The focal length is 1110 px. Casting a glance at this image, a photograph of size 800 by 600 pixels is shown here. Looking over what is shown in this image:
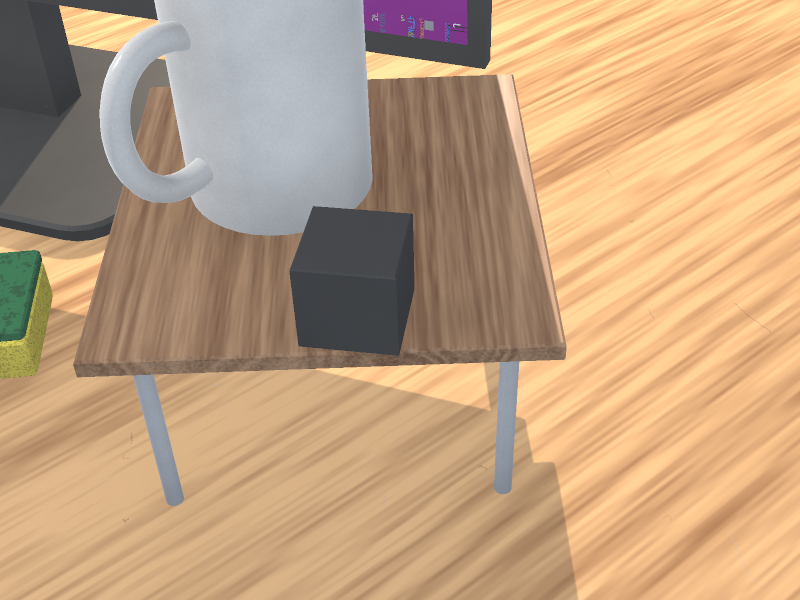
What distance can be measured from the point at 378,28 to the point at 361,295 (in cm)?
21.2

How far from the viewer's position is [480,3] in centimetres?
49.4

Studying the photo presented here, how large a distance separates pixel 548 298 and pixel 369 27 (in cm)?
19.8

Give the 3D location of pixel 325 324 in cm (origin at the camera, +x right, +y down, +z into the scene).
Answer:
(-2.4, 0.8, 35.9)

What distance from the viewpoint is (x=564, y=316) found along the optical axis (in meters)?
0.517

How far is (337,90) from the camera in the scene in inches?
15.22

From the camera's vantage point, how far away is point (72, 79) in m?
0.647

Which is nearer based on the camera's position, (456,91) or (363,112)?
(363,112)

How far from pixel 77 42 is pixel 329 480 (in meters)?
0.414

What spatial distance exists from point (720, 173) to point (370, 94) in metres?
0.218

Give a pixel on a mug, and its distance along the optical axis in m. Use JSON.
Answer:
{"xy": [251, 109], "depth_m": 0.378}

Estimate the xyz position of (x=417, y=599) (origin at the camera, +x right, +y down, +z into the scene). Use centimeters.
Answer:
(0.6, 10.9, 40.5)

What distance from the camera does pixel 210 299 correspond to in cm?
38.8

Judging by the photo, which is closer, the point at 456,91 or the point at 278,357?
the point at 278,357

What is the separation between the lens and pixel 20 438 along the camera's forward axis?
46.9 centimetres

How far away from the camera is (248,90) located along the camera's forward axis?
0.373 metres

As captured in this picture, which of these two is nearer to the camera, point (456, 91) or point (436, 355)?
point (436, 355)

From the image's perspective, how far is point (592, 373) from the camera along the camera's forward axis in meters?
0.488
